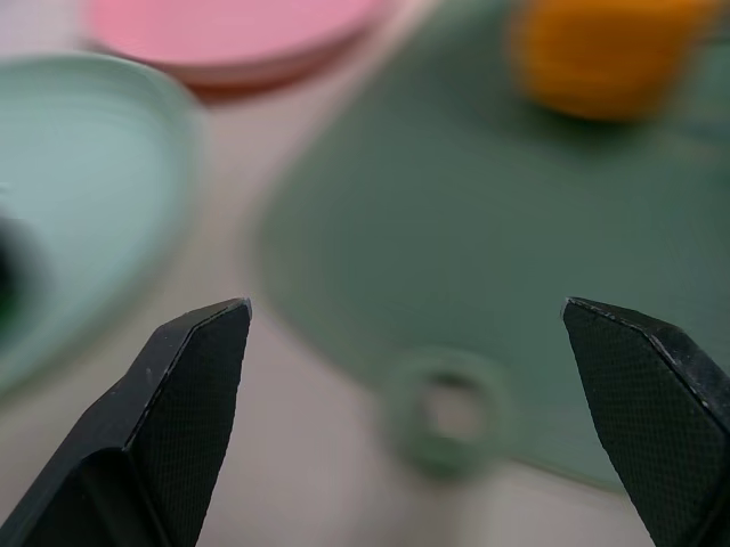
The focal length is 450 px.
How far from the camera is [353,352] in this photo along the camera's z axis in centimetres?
14.7

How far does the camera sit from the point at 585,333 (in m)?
0.091

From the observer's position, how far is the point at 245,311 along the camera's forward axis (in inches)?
3.81

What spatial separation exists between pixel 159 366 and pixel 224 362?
19 millimetres

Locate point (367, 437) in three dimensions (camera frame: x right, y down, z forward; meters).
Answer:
(0.001, 0.048, 0.132)

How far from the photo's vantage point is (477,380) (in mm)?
136

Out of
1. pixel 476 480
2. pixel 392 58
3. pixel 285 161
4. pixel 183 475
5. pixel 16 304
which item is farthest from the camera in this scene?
pixel 392 58

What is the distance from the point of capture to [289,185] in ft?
0.646

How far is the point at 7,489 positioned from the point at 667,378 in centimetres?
16.8

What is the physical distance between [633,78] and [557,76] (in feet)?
0.089

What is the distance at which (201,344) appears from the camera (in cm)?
7.5

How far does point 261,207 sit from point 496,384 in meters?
0.118

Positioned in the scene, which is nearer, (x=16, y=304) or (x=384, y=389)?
(x=384, y=389)

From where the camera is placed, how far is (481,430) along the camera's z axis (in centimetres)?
12.8

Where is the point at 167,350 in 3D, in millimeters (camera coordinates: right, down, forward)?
(-31, 12, 69)

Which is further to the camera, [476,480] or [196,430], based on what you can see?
[476,480]

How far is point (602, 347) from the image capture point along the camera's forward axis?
0.278 ft

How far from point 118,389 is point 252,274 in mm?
109

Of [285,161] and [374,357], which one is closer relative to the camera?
[374,357]

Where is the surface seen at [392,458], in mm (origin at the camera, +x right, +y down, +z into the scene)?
(8, 53, 128)

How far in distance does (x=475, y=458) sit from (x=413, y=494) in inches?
0.78

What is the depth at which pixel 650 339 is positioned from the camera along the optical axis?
71 millimetres

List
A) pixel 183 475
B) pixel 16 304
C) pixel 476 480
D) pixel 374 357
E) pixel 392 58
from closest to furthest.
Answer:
pixel 183 475
pixel 476 480
pixel 374 357
pixel 16 304
pixel 392 58
